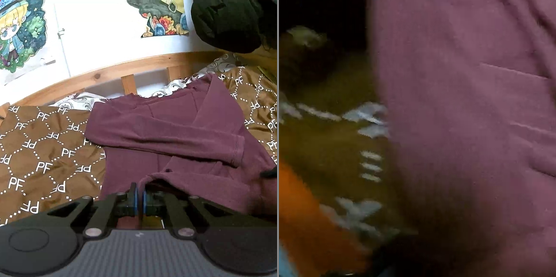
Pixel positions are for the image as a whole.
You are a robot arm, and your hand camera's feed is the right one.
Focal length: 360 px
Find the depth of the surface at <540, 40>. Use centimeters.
It's 31.1 cm away.
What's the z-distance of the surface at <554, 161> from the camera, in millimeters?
228 mm, roughly.
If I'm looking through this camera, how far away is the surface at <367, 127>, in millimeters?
It's about 212 mm away.
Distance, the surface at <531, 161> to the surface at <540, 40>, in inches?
Best guess: 5.6 in.
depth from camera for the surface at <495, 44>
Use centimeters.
I'd estimate 30.6 cm.
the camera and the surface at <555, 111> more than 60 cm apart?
no
